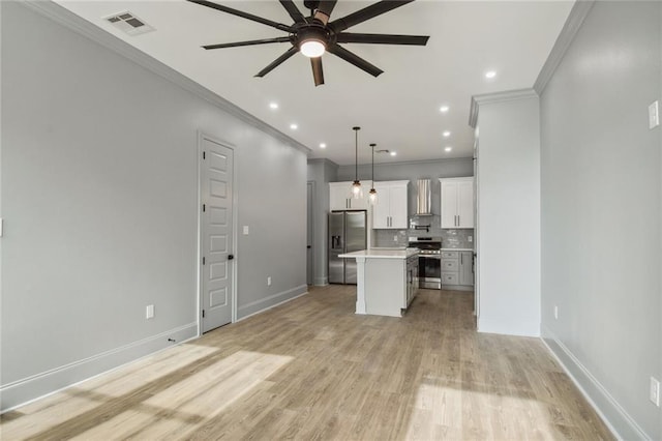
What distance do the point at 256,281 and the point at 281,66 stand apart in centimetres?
311

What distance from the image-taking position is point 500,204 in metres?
4.23

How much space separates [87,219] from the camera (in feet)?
9.48

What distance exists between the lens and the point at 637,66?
1871 millimetres

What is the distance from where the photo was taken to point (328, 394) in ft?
8.61

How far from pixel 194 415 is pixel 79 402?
932mm

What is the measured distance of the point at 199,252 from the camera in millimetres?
4133

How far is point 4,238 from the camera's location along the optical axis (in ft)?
7.72

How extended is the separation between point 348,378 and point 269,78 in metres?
3.17

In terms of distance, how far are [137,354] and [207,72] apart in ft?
9.71

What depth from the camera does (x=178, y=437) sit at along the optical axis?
6.79 ft

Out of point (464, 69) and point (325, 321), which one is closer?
point (464, 69)

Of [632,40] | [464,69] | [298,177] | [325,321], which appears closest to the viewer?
[632,40]

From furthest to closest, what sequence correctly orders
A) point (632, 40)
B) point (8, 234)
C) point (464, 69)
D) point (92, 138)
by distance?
point (464, 69) → point (92, 138) → point (8, 234) → point (632, 40)

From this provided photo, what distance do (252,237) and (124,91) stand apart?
8.51 ft

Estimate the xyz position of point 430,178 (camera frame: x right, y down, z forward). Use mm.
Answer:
(2395, -1005, 8234)

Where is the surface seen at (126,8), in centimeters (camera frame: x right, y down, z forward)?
(-157, -163, 264)

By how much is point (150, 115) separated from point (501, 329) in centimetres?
467

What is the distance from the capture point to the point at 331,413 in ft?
7.73

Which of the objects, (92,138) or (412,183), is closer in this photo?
(92,138)

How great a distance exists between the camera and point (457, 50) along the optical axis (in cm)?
321

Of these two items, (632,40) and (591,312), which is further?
(591,312)

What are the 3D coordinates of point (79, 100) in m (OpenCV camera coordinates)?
(-2.09, -0.99, 2.85)
